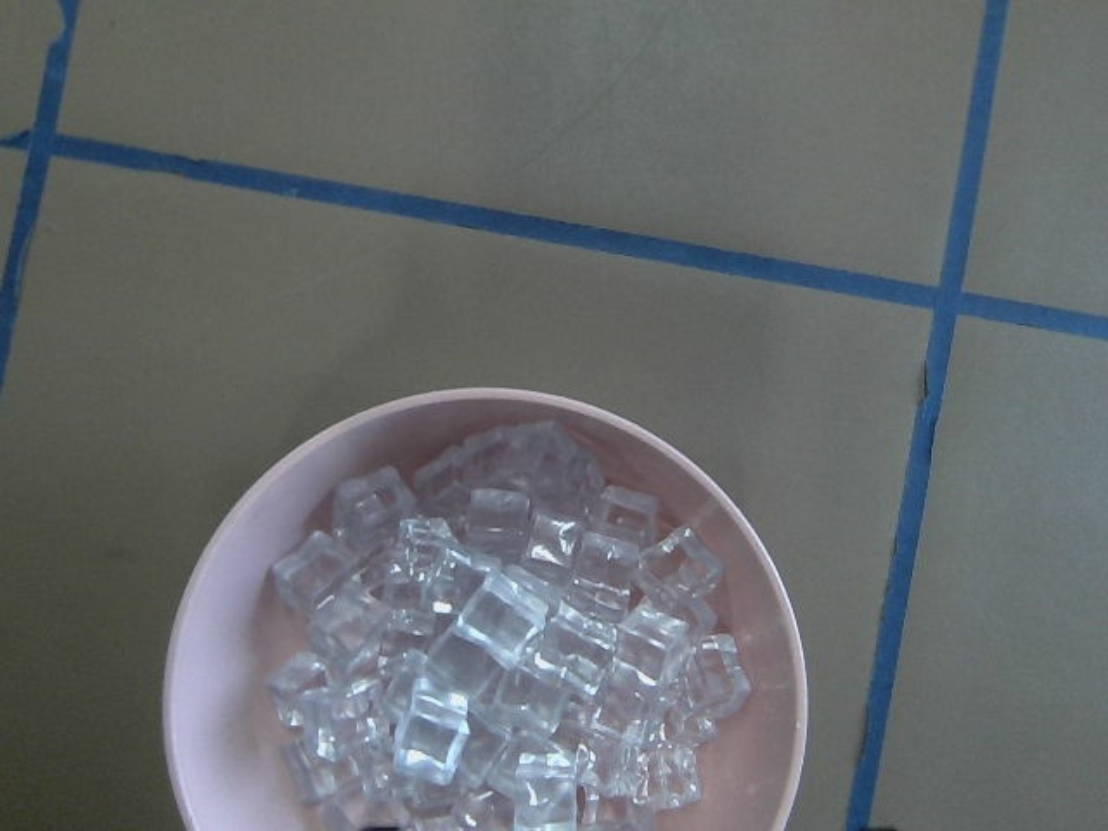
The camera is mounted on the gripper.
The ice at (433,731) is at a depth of 26 cm.
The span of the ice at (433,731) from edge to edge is 2 cm.
